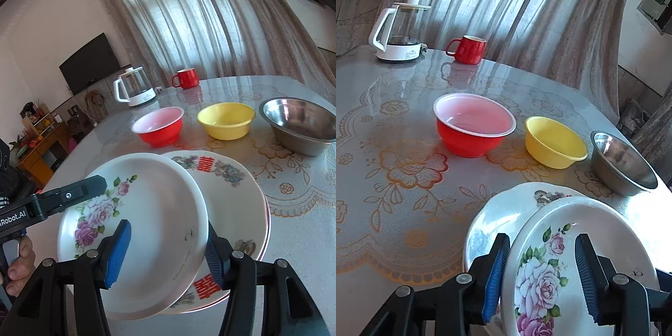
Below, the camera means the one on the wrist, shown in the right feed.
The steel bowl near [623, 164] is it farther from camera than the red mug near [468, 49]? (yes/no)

No

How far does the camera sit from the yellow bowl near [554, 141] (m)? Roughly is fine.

Seen from the camera, the yellow bowl near [554, 141] lies at a depth of 0.38 meters.

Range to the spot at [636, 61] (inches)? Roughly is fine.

In camera coordinates, the spot at [636, 61] has a depth of 77 inches.

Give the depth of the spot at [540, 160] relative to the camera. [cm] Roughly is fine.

The distance between the lens and the spot at [540, 160] is 32 centimeters.

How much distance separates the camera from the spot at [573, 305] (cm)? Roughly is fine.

The camera is separated from the spot at [573, 305] by 12 centimeters.

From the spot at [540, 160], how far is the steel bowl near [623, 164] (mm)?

The 3D distance between the spot at [540, 160] and the steel bowl near [623, 164] comes to 201 millimeters.

